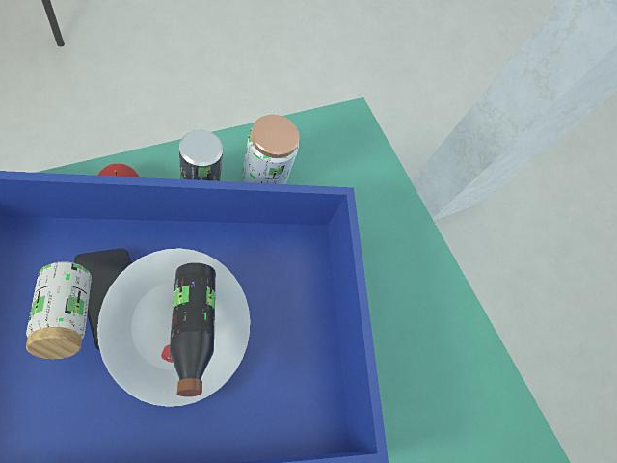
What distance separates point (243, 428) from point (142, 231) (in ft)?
1.140

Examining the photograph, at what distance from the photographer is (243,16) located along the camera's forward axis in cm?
214.1

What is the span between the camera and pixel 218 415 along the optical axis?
26.53 inches

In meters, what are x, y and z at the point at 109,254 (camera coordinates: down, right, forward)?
(0.035, -0.303, 0.707)

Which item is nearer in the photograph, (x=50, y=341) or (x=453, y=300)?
(x=50, y=341)

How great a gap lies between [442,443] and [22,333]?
65.1 cm

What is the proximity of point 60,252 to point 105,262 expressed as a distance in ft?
0.278

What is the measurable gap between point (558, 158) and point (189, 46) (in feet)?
5.850

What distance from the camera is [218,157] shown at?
2.344ft

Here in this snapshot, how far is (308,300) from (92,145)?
1.303 m

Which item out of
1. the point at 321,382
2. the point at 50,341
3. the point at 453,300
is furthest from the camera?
the point at 453,300

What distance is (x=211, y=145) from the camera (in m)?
0.718

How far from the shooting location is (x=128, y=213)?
2.440 ft

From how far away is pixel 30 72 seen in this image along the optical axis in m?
1.776

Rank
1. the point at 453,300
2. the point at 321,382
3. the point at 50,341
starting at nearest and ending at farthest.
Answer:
the point at 50,341, the point at 321,382, the point at 453,300

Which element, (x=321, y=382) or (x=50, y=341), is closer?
(x=50, y=341)

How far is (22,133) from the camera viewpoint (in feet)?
5.476

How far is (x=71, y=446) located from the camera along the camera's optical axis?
61.9 centimetres

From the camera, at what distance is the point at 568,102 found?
1273mm

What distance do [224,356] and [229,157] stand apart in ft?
1.199

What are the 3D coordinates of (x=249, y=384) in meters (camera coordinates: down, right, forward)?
(0.231, -0.090, 0.700)

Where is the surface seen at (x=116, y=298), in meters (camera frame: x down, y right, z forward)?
(0.088, -0.253, 0.610)
